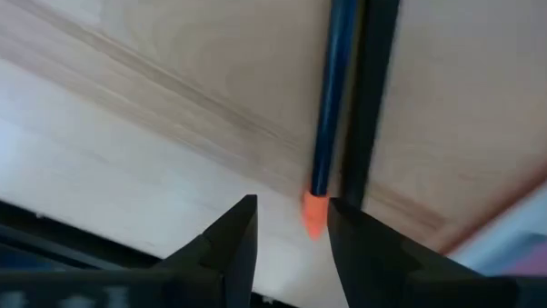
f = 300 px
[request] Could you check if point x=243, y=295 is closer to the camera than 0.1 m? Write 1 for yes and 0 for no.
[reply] 1
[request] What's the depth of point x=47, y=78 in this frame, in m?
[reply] That's 0.105 m.
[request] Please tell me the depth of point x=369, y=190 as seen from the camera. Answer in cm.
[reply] Depth: 13.5 cm.
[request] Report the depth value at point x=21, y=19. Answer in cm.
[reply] 9.4 cm.
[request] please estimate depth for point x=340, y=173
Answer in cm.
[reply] 12.6 cm from the camera.
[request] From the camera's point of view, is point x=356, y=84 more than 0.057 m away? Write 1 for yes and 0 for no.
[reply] 1
